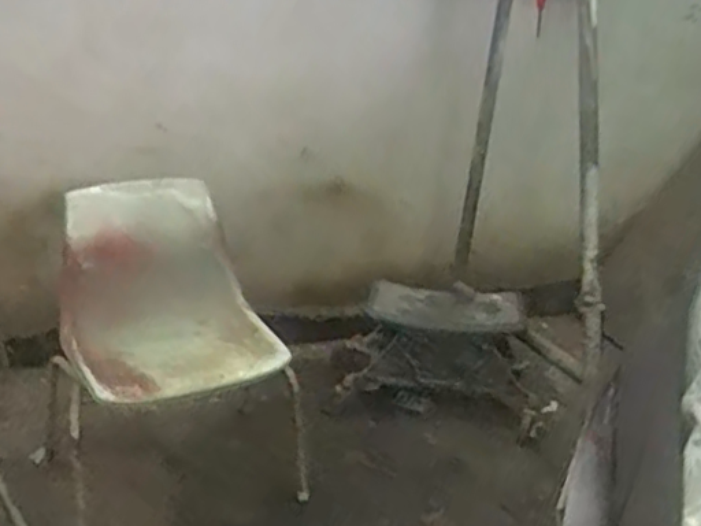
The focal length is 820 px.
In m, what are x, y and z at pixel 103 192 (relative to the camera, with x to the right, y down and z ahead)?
(-0.560, -0.160, 1.862)

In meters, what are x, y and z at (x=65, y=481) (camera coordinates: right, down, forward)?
(-0.711, 0.544, 2.047)

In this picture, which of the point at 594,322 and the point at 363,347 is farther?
the point at 363,347

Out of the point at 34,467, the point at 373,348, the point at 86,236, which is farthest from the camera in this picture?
the point at 373,348

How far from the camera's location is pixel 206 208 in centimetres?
208.2

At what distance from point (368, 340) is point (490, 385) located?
1.439 feet

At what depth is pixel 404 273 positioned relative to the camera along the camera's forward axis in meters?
2.809

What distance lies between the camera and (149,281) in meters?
2.076

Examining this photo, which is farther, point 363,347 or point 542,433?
point 363,347

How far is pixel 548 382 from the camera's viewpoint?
7.451 feet

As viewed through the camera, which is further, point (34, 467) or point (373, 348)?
point (373, 348)

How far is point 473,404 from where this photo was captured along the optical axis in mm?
2365

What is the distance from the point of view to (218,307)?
2.046 m

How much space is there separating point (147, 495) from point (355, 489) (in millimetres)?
524

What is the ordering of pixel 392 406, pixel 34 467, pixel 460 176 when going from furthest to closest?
pixel 460 176 > pixel 392 406 > pixel 34 467

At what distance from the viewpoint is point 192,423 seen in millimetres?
2239

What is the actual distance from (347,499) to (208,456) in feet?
1.248

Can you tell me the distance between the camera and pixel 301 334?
2.829 metres

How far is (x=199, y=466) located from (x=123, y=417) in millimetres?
256

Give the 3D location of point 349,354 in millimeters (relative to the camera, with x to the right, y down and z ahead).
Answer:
(-2, 296, 2662)

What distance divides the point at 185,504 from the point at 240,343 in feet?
1.394

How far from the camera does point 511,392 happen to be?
2.330 metres

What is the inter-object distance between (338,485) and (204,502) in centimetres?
34.2
